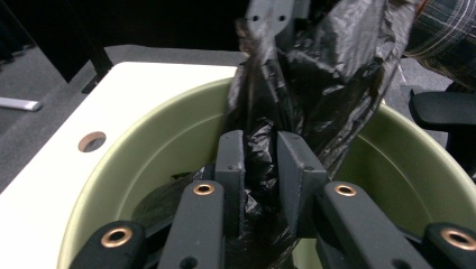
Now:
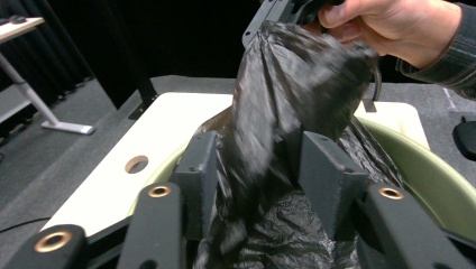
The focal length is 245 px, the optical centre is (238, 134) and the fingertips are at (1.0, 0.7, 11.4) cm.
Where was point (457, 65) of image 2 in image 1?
[425, 33]
